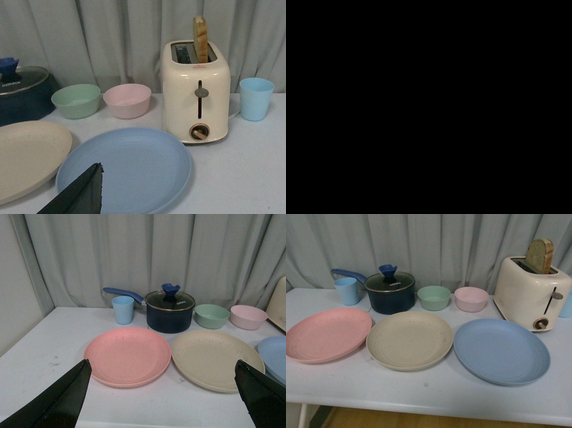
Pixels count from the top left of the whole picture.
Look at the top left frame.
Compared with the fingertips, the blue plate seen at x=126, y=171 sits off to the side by 10 cm to the left.
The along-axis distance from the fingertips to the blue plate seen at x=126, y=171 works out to 26 cm.
